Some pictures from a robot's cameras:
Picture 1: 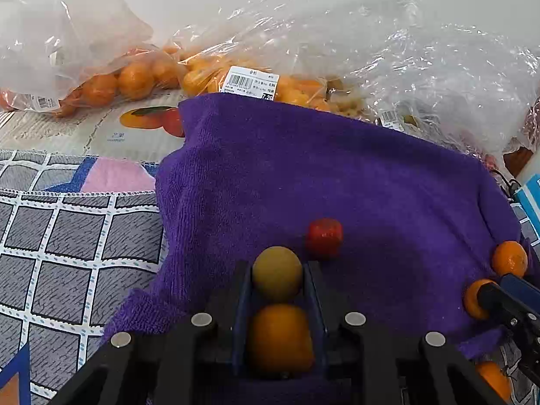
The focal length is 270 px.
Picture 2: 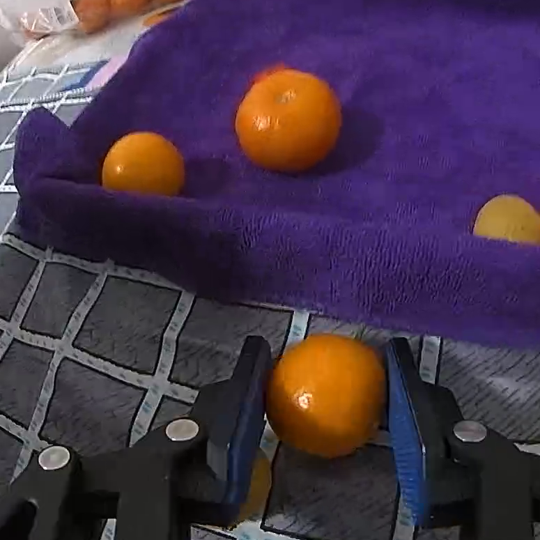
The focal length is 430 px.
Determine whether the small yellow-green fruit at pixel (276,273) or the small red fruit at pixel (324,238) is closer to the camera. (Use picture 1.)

small yellow-green fruit

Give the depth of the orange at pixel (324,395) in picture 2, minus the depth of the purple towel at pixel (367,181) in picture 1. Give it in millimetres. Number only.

-128

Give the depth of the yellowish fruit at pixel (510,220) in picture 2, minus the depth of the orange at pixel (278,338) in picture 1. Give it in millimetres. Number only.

29

